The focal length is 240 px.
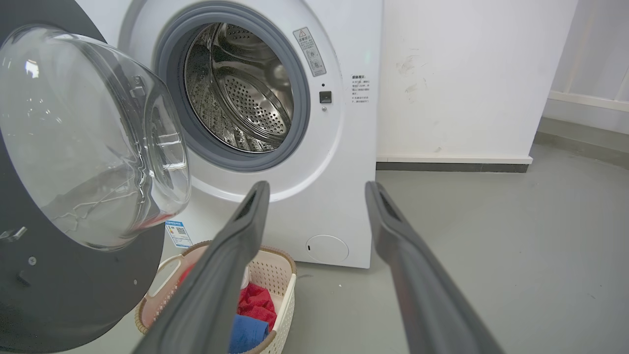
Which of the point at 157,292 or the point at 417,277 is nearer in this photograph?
the point at 417,277

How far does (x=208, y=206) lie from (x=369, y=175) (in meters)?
0.429

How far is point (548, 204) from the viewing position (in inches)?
33.05

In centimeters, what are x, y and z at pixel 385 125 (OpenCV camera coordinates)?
(31.4, -21.2, 104.2)

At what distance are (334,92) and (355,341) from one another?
1.747ft

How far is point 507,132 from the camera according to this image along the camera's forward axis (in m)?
0.957

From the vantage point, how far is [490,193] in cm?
92.5

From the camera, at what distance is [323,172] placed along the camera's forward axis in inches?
20.46

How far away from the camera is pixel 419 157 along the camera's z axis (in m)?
1.081

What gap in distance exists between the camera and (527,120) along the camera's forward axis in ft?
3.022

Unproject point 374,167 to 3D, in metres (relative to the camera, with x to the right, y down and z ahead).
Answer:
(0.127, -0.014, 0.491)

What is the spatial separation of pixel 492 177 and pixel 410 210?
45.2cm

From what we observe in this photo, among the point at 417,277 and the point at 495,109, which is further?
the point at 495,109

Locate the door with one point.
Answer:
[73, 275]

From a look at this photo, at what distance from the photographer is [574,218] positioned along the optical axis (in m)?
0.767

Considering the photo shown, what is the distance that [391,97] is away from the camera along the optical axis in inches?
38.93

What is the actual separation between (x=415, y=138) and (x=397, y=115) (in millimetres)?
135

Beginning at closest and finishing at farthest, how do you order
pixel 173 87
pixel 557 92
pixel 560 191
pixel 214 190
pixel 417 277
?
pixel 417 277 → pixel 173 87 → pixel 214 190 → pixel 560 191 → pixel 557 92
